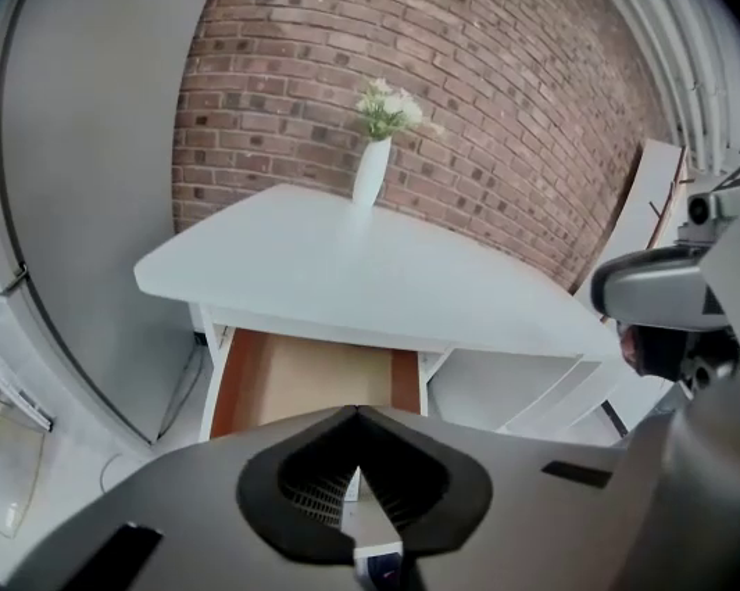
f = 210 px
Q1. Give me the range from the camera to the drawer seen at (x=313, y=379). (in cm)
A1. 34.5

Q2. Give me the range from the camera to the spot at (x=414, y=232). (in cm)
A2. 50.0

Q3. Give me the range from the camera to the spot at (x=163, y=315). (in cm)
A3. 51.9

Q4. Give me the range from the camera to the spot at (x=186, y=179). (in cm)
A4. 49.8

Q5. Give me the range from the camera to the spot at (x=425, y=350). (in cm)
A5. 28.3

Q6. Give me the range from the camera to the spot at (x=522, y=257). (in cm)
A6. 93.5

